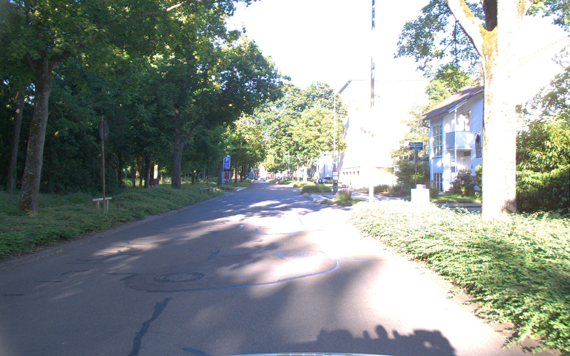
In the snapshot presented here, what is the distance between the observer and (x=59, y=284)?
7.07 metres

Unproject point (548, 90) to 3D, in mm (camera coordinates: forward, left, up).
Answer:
(18598, -10049, 3140)

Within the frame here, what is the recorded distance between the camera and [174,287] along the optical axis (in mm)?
6702

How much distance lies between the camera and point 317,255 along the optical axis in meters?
9.34

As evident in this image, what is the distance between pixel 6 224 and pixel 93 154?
785 inches

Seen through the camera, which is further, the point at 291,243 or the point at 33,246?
the point at 291,243

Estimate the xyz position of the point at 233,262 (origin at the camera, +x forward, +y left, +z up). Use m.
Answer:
(8.56, 1.01, -1.49)

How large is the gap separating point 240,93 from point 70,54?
553 inches

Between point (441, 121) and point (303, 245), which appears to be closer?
point (303, 245)

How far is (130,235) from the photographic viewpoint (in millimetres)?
13043

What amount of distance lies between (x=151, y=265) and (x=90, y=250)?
103 inches

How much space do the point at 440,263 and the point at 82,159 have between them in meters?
27.1

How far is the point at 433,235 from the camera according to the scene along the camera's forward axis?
832cm

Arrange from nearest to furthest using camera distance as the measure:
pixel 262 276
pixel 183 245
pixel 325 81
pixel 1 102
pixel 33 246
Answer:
pixel 262 276, pixel 33 246, pixel 183 245, pixel 1 102, pixel 325 81

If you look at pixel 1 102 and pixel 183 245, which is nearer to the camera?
pixel 183 245

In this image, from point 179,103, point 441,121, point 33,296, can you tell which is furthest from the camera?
point 441,121

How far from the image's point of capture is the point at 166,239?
12.0 meters

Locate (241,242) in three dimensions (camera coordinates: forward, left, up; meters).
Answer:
(11.26, 1.14, -1.51)

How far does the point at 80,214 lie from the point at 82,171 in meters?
14.6

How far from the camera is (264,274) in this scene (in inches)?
300

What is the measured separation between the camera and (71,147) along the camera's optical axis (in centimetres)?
2543

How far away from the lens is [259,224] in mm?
15677

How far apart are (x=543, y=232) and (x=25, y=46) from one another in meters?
12.2
